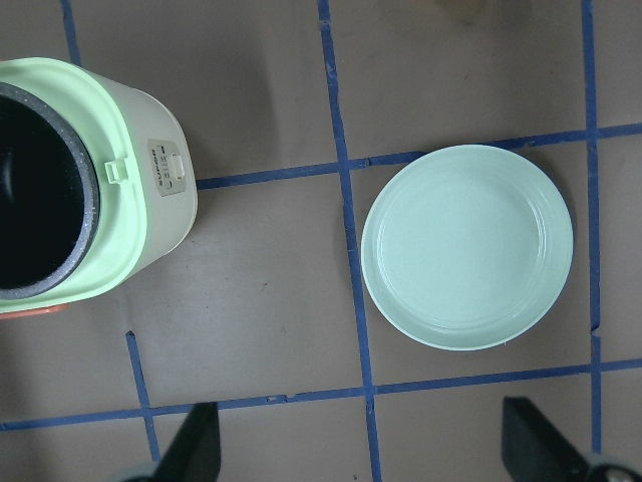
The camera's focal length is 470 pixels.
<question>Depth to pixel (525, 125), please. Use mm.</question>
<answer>around 448 millimetres</answer>
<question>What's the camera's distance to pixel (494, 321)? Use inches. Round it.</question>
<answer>around 19 inches</answer>
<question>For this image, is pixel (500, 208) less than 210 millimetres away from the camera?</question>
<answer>no</answer>
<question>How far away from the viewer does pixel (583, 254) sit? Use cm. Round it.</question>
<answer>around 47 centimetres</answer>
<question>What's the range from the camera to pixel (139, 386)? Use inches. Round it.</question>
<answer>around 20 inches</answer>
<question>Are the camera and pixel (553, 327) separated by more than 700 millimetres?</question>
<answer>no</answer>
